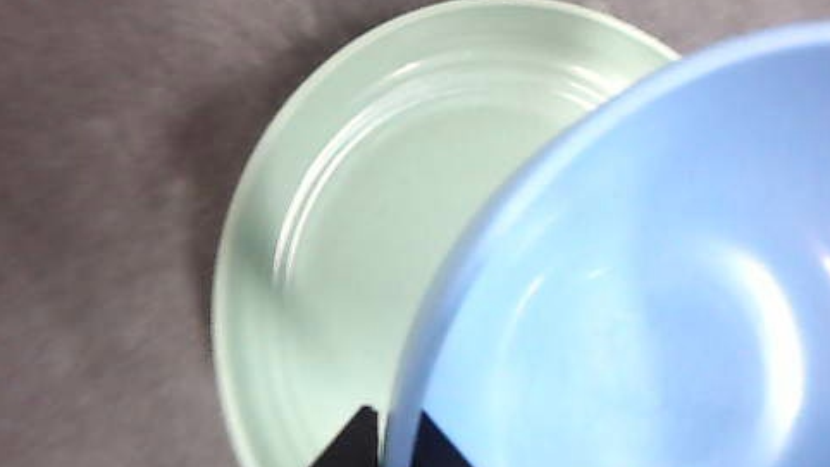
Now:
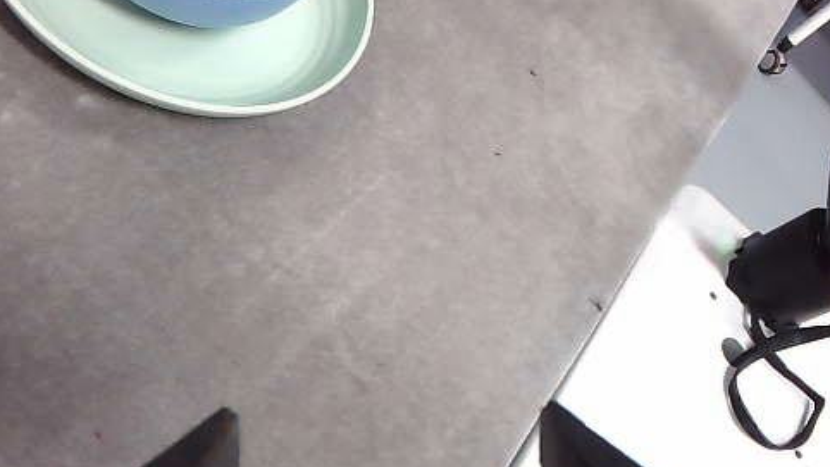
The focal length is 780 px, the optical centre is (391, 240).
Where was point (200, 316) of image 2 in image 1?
out of view
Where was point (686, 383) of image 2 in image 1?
out of view
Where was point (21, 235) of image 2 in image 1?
out of view
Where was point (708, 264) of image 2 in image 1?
out of view
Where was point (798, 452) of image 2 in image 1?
out of view
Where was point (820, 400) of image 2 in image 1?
out of view
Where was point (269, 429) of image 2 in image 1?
out of view
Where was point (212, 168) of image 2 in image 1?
out of view
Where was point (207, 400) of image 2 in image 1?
out of view
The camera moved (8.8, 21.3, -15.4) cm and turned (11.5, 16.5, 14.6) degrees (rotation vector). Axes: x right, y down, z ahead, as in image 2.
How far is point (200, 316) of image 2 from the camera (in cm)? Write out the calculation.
Match in image 1: out of view, so can't triangulate
Estimated depth ≈ 33.6 cm
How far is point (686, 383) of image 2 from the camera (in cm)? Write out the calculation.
Match in image 1: out of view, so can't triangulate
Estimated depth ≈ 45.7 cm
